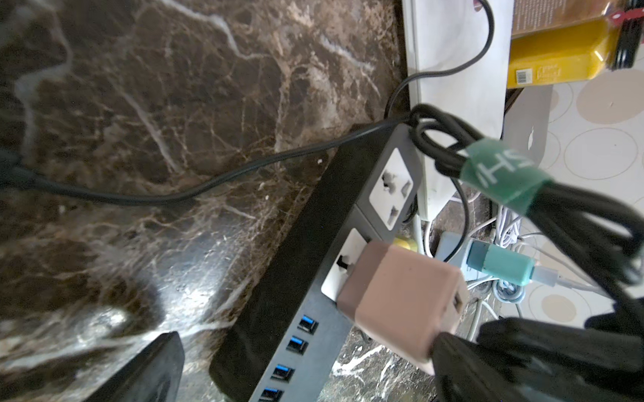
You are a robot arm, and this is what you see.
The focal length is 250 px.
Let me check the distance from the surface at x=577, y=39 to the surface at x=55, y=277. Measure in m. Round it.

The distance is about 0.43 meters.

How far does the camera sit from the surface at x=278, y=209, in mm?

About 131 millimeters from the camera.

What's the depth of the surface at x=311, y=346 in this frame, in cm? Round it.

I'd say 12 centimeters.

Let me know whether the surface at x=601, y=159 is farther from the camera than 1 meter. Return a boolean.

False

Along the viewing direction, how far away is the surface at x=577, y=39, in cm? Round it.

Approximately 28 centimeters.

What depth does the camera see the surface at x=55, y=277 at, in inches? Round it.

3 inches from the camera.

